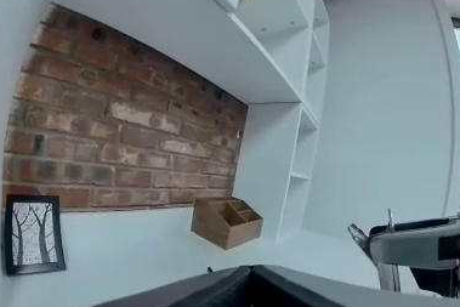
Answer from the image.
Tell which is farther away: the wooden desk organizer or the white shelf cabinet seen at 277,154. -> white shelf cabinet
